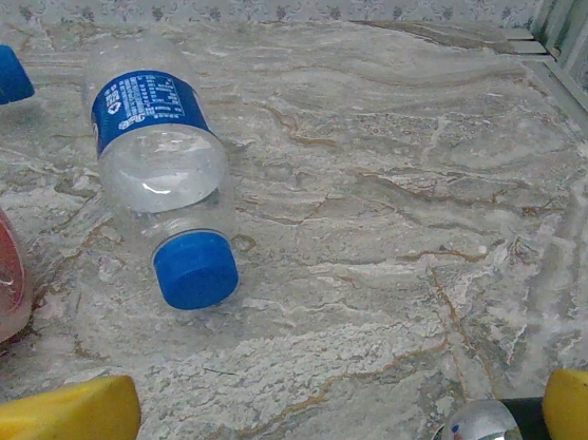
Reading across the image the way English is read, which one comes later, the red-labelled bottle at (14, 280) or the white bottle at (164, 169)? the white bottle
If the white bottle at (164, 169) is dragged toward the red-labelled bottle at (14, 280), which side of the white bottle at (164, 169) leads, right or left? left
